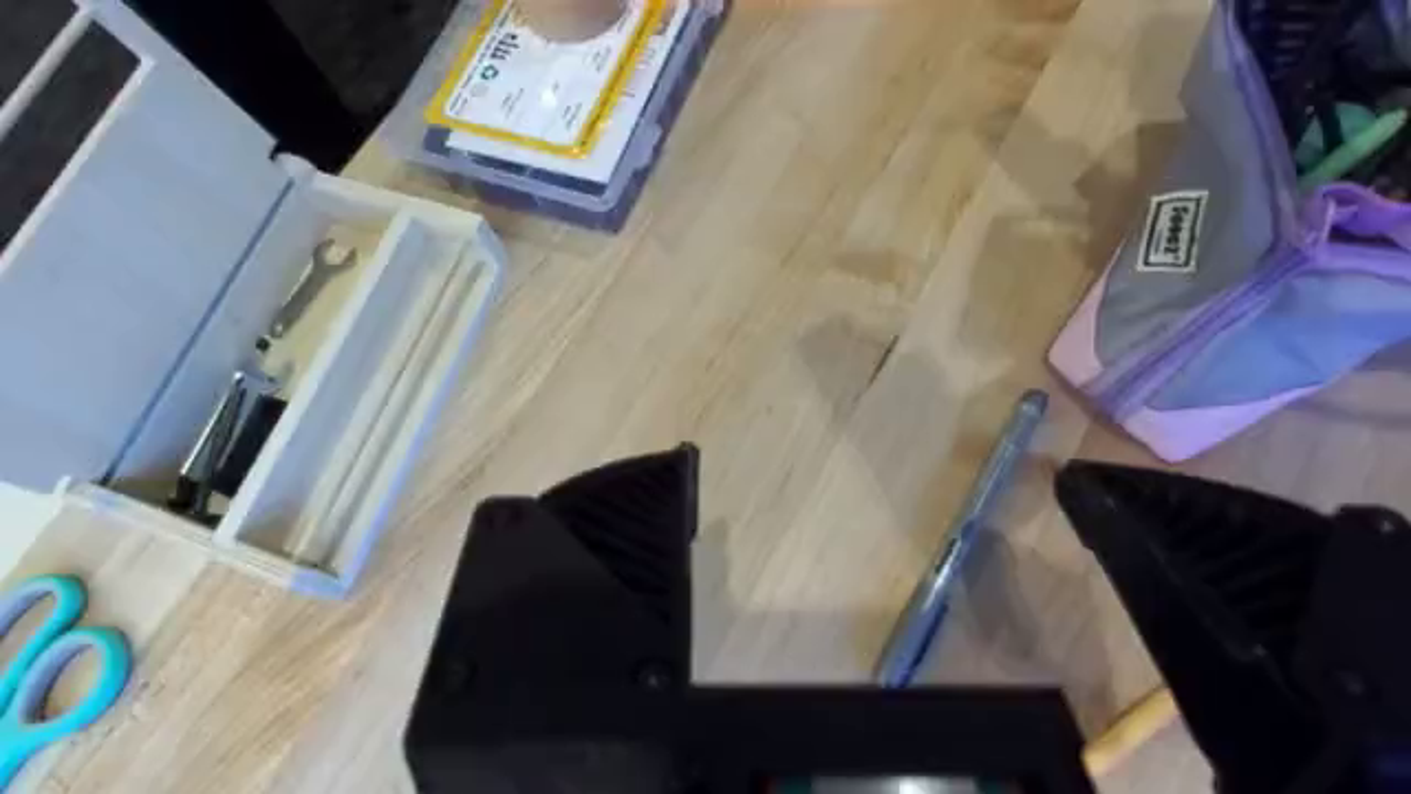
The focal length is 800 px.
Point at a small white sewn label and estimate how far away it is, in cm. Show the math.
Location: (1178, 208)
Endpoints: (1145, 226), (1197, 234)
Span in pixels = sqrt((1197 - 1145)^2 + (234 - 226)^2) = 53 px
Real span ≈ 2.0 cm
Distance from the camera = focal length * real span / span in pixels = 800 * 2.0 / 53 = 30.2 cm
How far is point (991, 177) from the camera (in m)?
0.396
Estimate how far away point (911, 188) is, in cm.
39.9
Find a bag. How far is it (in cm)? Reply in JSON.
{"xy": [1246, 298], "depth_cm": 27.1}
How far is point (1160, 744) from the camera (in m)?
0.303
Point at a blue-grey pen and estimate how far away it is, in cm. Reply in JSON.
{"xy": [922, 616], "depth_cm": 32.4}
